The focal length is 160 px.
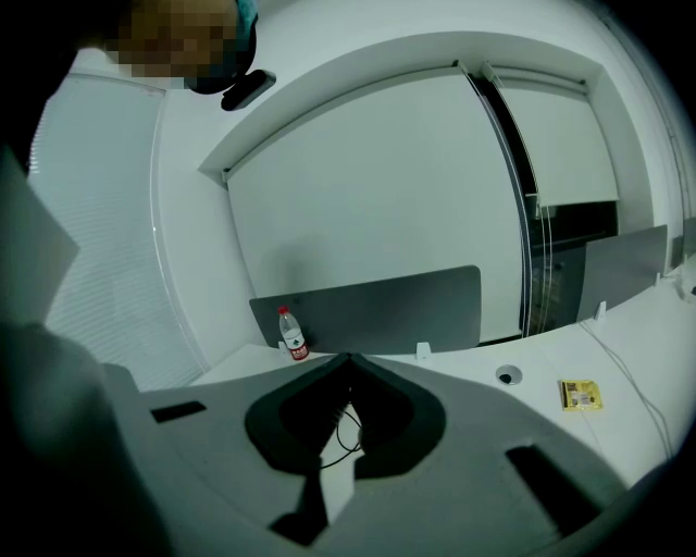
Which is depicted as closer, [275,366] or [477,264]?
[477,264]

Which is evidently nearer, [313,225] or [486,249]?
[486,249]

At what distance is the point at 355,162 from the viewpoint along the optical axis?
52.2 cm

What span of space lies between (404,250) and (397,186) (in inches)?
8.69

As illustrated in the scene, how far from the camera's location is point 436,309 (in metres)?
0.378

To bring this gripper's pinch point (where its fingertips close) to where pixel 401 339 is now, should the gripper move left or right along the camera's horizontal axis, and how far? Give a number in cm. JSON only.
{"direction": "right", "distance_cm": 15.4}

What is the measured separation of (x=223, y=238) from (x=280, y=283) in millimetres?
423

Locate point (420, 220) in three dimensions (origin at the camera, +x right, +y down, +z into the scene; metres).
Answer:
(0.234, -0.183, 0.506)

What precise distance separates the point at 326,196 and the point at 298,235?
0.203 metres

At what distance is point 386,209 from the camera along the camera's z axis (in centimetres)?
53.3

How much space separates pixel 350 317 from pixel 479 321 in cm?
34.9

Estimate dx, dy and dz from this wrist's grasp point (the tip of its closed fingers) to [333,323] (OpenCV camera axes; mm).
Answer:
(-45, 99, 392)

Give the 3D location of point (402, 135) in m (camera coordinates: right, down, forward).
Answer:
(0.181, -0.478, 0.446)

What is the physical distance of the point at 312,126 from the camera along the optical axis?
52.9 centimetres

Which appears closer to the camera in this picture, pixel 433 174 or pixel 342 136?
pixel 433 174

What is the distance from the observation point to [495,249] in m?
0.443

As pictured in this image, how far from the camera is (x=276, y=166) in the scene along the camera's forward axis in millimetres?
625

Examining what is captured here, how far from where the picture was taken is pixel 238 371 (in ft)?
1.743

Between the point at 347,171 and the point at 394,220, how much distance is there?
9.82 inches

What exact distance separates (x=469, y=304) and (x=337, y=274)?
0.466m

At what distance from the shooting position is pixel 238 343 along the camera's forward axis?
735mm

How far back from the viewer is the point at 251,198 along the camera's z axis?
0.710 metres

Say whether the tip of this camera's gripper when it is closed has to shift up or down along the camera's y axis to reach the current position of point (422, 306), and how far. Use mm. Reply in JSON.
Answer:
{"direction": "down", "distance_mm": 25}

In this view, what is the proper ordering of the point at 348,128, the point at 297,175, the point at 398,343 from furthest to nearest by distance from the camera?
the point at 297,175
the point at 348,128
the point at 398,343

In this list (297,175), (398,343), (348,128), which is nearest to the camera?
(398,343)

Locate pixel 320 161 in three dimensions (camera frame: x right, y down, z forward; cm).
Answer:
(-11.6, -44.3, 55.9)

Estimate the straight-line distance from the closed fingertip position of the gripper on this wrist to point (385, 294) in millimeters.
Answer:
323
